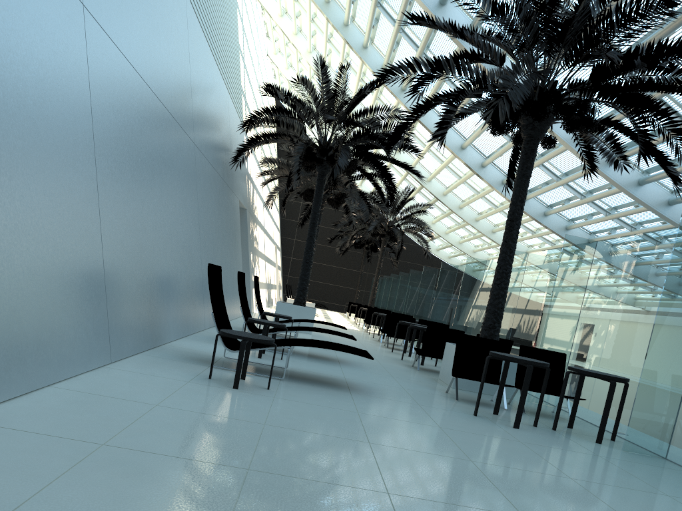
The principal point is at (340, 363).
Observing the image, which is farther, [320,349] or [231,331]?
[320,349]

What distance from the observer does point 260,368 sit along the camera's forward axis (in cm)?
720

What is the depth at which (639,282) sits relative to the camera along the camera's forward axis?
753 centimetres

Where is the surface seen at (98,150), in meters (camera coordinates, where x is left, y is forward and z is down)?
(2.31, 5.53, -2.03)

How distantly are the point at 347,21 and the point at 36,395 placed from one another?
19519mm

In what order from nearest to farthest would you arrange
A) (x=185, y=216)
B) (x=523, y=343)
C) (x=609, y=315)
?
1. (x=609, y=315)
2. (x=185, y=216)
3. (x=523, y=343)

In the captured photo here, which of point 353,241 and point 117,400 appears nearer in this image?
point 117,400

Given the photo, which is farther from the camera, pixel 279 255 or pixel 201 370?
pixel 279 255

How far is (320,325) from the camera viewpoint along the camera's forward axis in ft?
63.1

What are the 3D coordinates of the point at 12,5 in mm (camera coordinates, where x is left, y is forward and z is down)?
(2251, 3985, -2458)

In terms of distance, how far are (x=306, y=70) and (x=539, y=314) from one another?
2318 centimetres

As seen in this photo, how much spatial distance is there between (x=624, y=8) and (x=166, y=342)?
8.00 metres

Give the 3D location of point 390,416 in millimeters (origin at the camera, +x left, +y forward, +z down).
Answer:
(-493, 5767, 524)

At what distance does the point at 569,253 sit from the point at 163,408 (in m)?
6.93

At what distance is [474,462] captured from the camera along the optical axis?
4521 mm

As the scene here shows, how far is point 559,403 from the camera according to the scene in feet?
22.4

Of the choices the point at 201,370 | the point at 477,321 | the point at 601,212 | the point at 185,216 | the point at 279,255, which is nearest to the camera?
the point at 201,370

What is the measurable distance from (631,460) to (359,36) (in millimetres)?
18660

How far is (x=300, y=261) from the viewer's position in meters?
39.1

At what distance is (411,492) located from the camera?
3.49m

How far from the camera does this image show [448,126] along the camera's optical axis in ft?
26.6

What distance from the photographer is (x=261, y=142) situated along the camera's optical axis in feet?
46.4

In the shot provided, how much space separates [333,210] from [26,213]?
36.0 meters
